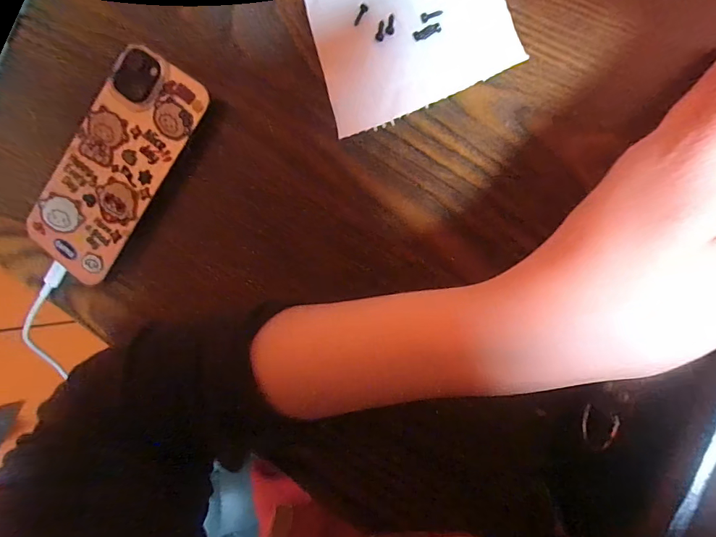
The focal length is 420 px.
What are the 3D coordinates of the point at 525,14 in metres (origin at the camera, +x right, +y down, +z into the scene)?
(0.088, -0.133, 0.217)

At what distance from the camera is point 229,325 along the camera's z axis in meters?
0.31

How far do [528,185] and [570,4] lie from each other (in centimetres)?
9.5

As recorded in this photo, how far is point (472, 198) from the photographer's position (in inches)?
8.72

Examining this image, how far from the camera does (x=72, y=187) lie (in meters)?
0.24

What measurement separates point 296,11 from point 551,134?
0.515 feet

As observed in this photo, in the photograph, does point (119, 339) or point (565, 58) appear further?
point (119, 339)

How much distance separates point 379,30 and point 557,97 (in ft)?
0.33

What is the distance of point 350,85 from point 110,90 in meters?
0.14

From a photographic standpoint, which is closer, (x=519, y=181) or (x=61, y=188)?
(x=519, y=181)

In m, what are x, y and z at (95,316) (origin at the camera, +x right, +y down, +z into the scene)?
(-0.154, 0.028, 0.245)

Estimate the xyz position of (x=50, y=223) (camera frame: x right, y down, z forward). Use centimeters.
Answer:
(-17.6, -2.6, 23.8)

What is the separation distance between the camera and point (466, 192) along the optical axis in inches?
8.72

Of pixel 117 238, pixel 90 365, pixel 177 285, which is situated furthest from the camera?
pixel 177 285

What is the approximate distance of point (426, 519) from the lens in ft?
0.68

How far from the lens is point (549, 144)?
0.705 feet

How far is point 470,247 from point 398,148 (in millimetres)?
67

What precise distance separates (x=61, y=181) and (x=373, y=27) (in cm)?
19.9

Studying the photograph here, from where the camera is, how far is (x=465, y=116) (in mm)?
222

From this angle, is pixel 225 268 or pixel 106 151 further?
pixel 225 268

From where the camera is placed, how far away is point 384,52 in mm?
228

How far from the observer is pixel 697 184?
0.11 metres

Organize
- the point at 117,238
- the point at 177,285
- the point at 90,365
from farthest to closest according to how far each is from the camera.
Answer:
1. the point at 177,285
2. the point at 117,238
3. the point at 90,365
